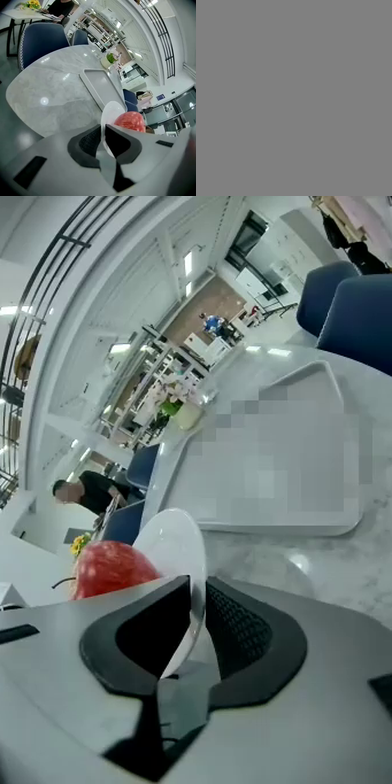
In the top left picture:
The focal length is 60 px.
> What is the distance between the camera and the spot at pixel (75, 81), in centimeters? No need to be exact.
about 24 cm
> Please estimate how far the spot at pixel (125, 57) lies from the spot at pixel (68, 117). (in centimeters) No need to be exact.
about 777 cm
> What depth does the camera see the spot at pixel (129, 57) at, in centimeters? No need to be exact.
about 523 cm
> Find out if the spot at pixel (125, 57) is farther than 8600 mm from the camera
no
